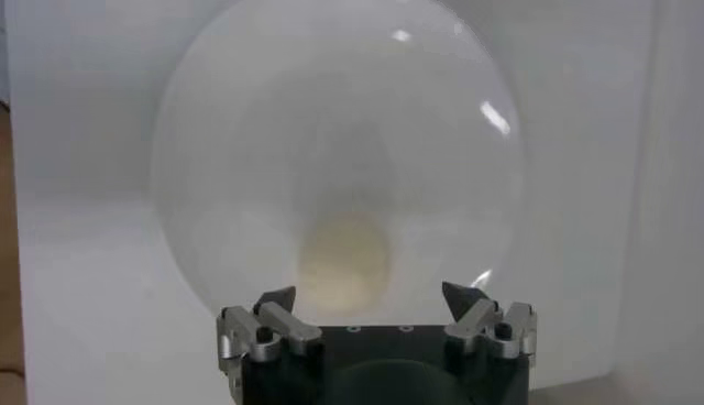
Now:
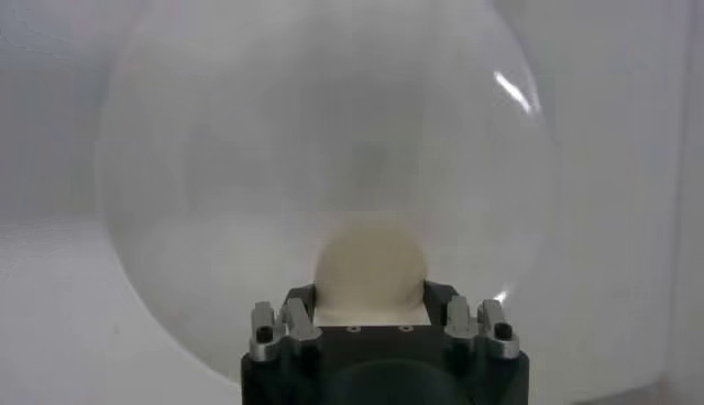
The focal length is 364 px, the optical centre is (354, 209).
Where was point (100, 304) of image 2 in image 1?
[141, 273]
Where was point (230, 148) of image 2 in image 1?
[259, 149]
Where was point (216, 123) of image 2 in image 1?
[249, 129]
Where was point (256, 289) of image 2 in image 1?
[272, 270]
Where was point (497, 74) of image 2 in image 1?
[483, 102]
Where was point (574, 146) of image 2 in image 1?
[546, 166]
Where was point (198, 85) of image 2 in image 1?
[238, 97]
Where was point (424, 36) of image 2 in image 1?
[424, 67]
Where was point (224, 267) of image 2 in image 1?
[247, 249]
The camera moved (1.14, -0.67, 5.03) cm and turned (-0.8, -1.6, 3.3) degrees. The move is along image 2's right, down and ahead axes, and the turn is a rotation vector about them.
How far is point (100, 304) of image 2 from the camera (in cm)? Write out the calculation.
Match in image 1: (141, 273)
Lens distortion: small
Without the rotation = (141, 273) rotated by (0.8, 1.6, -3.3) degrees = (159, 278)
Shift in x = 159 - 100 = 59 px
Pixels from centre = 159 - 354 = -195 px
Depth = (focal length * move right - pixels from centre * move ahead) / shift = (364 * 1.14 - (-195) * 5.03) / 59 = (414.96 - (-980.85)) / 59 = 1395.81 / 59 = 23.7 cm
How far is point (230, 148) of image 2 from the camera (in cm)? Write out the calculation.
Match in image 1: (259, 149)
Lens distortion: small
Without the rotation = (259, 149) rotated by (0.8, 1.6, -3.3) degrees = (266, 149)
Shift in x = 266 - 230 = 36 px
Pixels from centre = 266 - 354 = -88 px
Depth = (focal length * move right - pixels from centre * move ahead) / shift = (364 * 1.14 - (-88) * 5.03) / 36 = (414.96 - (-442.64)) / 36 = 857.6 / 36 = 23.8 cm
